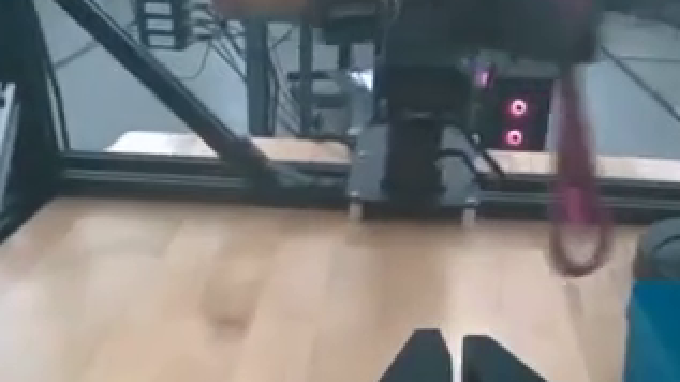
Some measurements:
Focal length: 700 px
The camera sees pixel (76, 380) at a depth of 45 cm.
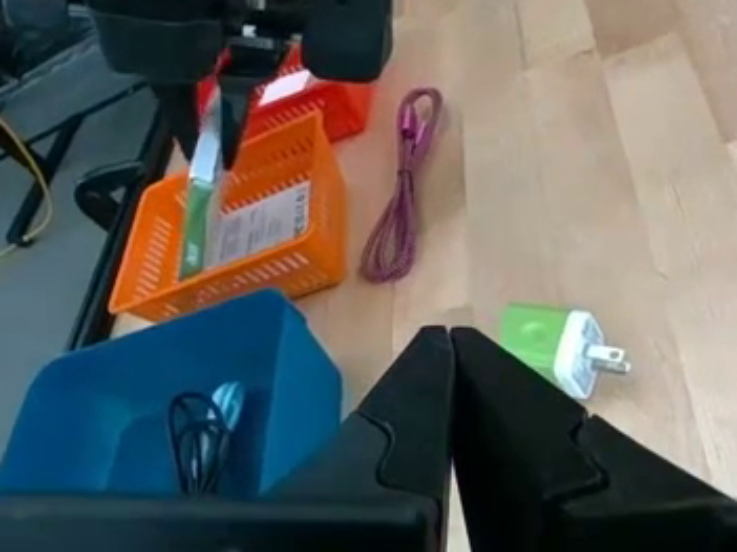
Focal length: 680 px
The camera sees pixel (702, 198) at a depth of 33 cm.
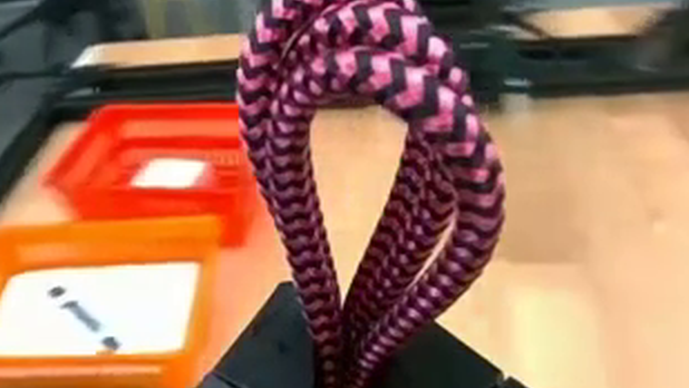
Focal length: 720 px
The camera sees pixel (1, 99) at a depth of 267 cm.
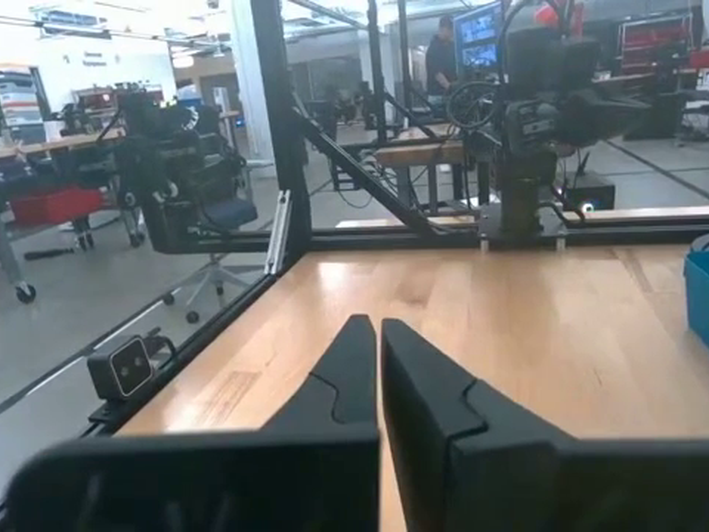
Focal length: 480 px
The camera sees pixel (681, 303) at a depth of 51 cm.
